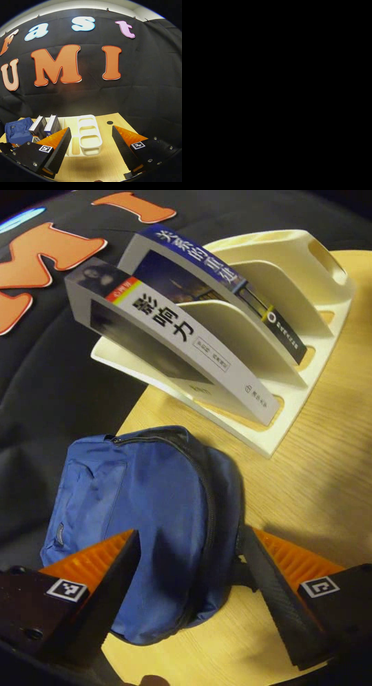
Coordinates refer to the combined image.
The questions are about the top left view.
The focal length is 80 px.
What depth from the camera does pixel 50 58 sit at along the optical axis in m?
0.48

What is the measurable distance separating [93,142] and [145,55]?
0.97 meters

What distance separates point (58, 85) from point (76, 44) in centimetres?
37.2

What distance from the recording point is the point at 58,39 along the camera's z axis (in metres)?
0.45

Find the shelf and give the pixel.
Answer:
(88,135)

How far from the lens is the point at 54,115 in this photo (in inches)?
25.44

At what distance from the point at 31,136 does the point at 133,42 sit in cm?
129.1

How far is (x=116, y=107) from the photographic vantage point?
768 millimetres

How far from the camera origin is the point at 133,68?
0.70 metres

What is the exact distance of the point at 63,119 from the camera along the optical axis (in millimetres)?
453

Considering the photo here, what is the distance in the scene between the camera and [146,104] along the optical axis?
0.76m

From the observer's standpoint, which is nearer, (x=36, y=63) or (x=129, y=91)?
(x=36, y=63)

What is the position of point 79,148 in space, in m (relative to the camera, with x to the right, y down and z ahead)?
(-0.066, 0.389, 0.366)

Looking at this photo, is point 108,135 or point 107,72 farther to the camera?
point 107,72

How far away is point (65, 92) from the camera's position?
0.60 meters

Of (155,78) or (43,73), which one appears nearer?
(43,73)

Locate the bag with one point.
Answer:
(17,131)

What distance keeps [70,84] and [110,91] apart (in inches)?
13.35

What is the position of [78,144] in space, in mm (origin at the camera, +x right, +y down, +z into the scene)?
(-74, 380, 398)
